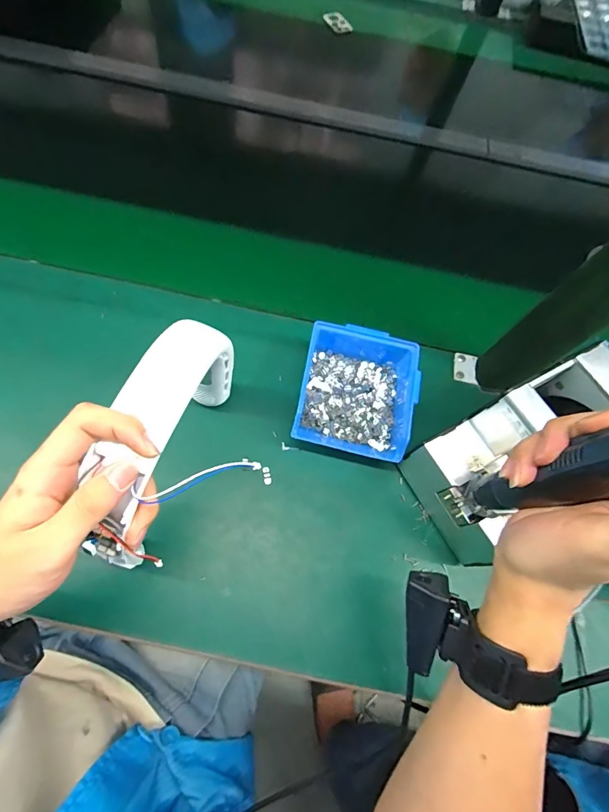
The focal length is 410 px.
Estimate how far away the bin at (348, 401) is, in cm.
45.7
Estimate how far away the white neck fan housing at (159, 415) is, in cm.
34.3
